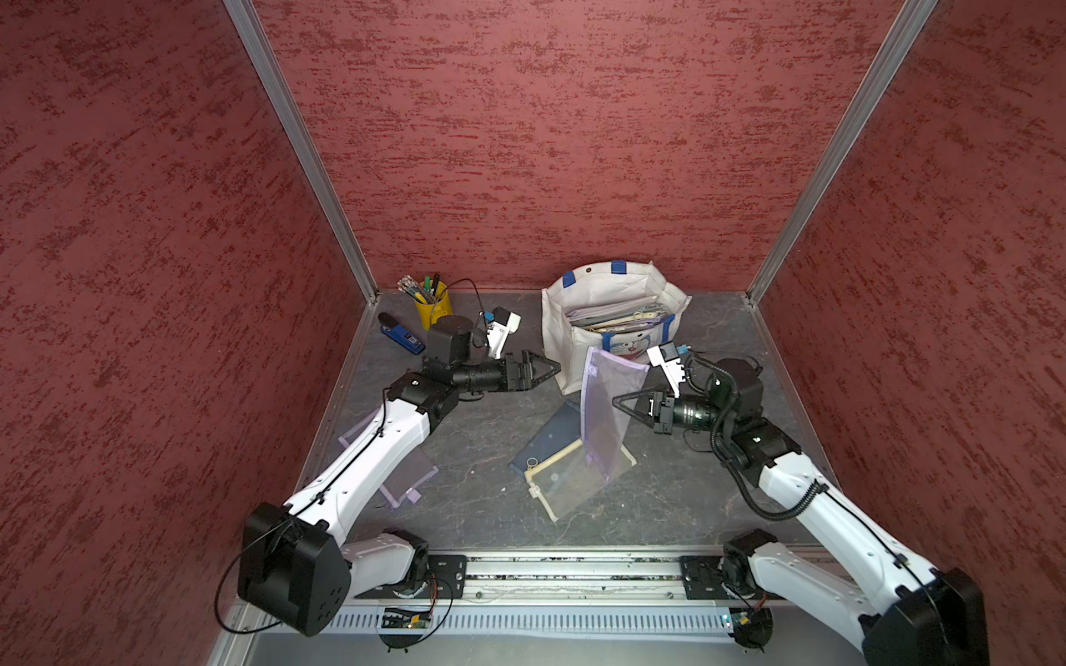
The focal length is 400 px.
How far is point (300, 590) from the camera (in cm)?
39.6
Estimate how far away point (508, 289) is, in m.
1.264
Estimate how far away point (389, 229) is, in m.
1.098
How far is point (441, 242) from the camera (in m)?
1.123
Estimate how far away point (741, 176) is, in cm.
97.0
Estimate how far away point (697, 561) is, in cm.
76.6
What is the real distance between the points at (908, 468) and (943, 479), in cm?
6.6
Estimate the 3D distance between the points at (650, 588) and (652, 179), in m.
0.877
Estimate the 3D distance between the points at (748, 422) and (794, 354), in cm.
61.3
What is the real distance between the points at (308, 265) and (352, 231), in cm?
19.6
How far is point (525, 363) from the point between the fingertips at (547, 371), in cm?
10.1
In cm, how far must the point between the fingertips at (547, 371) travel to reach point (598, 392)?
10.2
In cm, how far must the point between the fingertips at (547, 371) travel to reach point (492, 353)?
11.1
